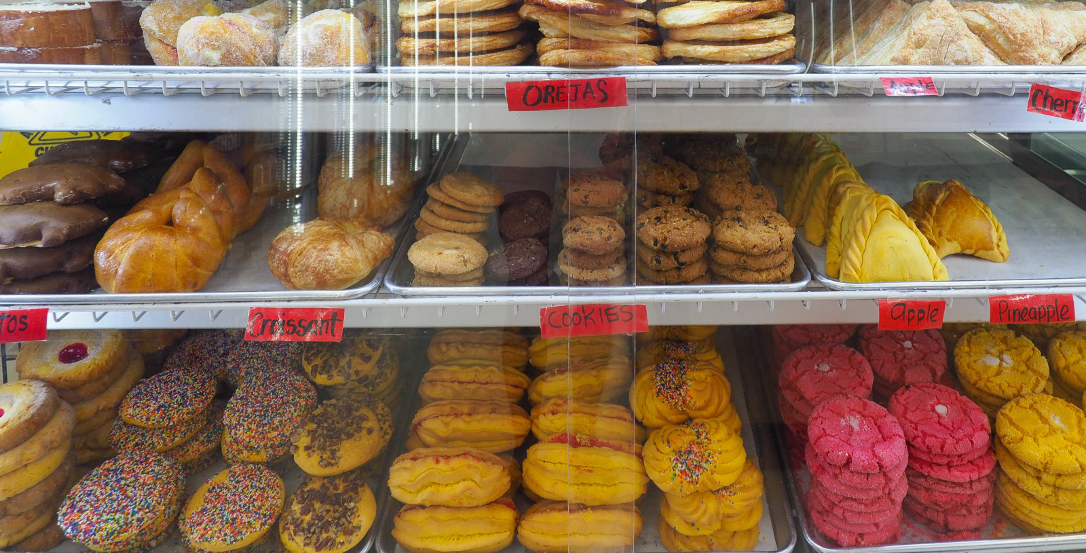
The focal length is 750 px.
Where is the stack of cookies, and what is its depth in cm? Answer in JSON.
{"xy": [946, 457], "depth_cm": 55.5}
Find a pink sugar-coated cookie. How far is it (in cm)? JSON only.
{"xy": [941, 421], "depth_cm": 56.4}
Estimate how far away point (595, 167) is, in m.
0.470
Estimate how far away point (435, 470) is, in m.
0.554
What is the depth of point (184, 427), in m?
0.604
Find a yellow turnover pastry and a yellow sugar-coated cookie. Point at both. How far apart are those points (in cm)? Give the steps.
Yellow turnover pastry: at (957, 220), depth ≈ 57.0 cm
Yellow sugar-coated cookie: at (448, 477), depth ≈ 55.2 cm
Difference in the image plane ≈ 42.8 cm
Depth difference = 57.0 - 55.2 = 1.8 cm
Straight-line distance = √(difference in the image plane² + depth difference²) = √(42.8² + 1.8²) = 42.8 cm
